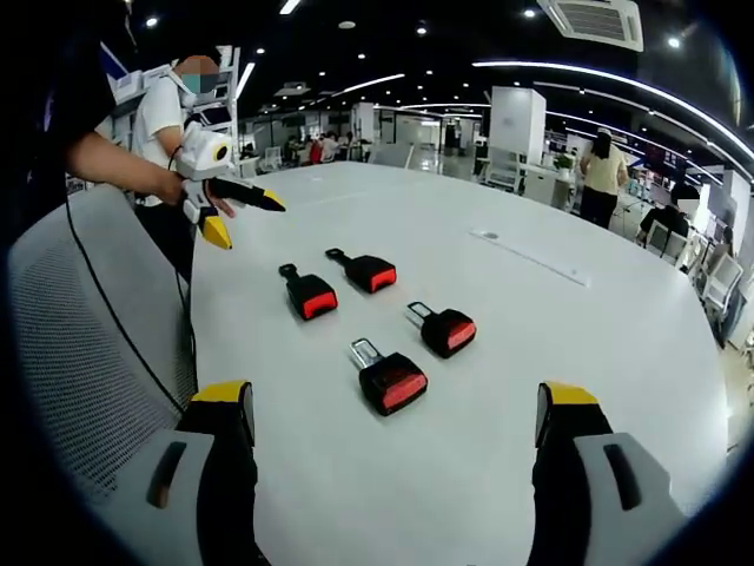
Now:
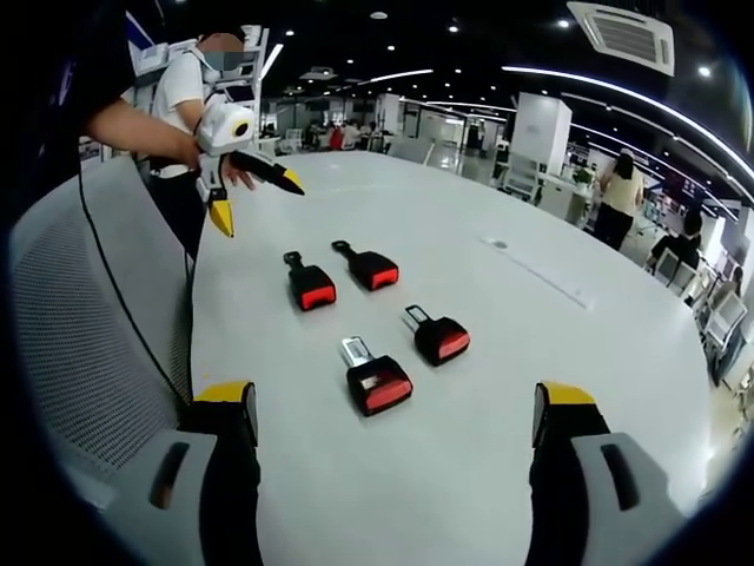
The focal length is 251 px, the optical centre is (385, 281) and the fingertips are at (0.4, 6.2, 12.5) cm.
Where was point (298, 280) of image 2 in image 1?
[296, 290]
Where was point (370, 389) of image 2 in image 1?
[385, 388]
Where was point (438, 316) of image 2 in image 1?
[442, 309]
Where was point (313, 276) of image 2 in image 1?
[312, 285]
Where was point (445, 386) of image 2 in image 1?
[458, 376]
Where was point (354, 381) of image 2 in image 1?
[367, 382]
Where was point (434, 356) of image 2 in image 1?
[443, 349]
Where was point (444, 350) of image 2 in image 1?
[453, 342]
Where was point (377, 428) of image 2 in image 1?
[394, 426]
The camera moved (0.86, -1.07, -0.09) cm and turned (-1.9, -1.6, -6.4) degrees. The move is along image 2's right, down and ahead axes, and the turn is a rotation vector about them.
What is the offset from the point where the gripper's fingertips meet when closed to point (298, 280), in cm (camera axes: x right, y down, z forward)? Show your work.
Same point in image 1: (296, 290)
Lens distortion: small
Without the rotation = (296, 290) rotated by (1.9, 1.6, 6.4) degrees = (304, 272)
Disparity in y = 272 - 280 = -8 px, too small to triangulate
Depth ≈ 32.1 cm
Right of the camera ≈ -11.6 cm
Down from the camera ≈ -0.2 cm
Offset = (right, down, depth) - fingertips = (-11.6, -0.2, 32.1) - (0.4, 6.2, 12.5) = (-12.0, -6.4, 19.6) cm
Between the fingers? no
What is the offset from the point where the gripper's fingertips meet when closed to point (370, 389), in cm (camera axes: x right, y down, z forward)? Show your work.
Same point in image 1: (385, 388)
Lens distortion: small
Without the rotation = (385, 388) rotated by (1.9, 1.6, 6.4) degrees = (381, 378)
Disparity in x = 381 - 370 = 11 px
Pixels from centre = 381 - 385 = -4 px
Depth = (focal length * move right - pixels from centre * move ahead) / disparity = (251 * 0.86 - (-4) * (-0.09)) / 11 = (215.86 - 0.36) / 11 = 215.5 / 11 = 19.6 cm
Right of the camera ≈ -1.2 cm
Down from the camera ≈ 9.0 cm
Offset = (right, down, depth) - fingertips = (-1.2, 9.0, 19.6) - (0.4, 6.2, 12.5) = (-1.6, 2.8, 7.1) cm
Between the fingers? no
